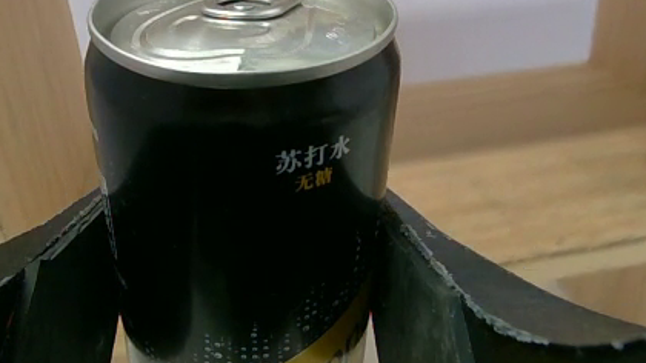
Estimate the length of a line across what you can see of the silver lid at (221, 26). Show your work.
Real span: about 5.1 cm
Edge pixels: (89, 26), (394, 26)
Apparent span = 394 - 89 = 305 px
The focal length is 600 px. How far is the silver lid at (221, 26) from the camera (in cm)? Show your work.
Distance = focal length * real span / apparent span = 600 * 5.1 / 305 = 10.0 cm
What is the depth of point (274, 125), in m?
0.087
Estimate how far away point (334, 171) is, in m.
0.096
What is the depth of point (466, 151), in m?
0.353
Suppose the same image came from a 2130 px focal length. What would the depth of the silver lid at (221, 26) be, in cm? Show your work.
Distance = focal length * real span / apparent span = 2130 * 5.1 / 305 = 35.6 cm
